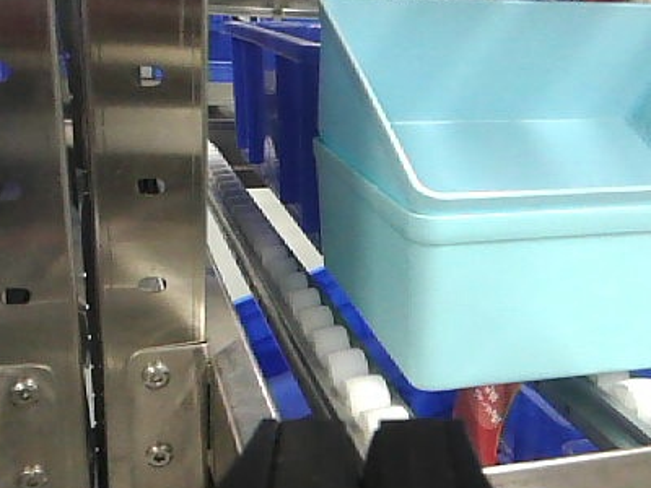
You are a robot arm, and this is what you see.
The distance from the surface at (339, 139) to the surface at (612, 318) is 186 millimeters.
The camera sees the surface at (611, 226) at a depth of 403 millimeters.
The depth of the surface at (339, 139) is 481 millimeters.
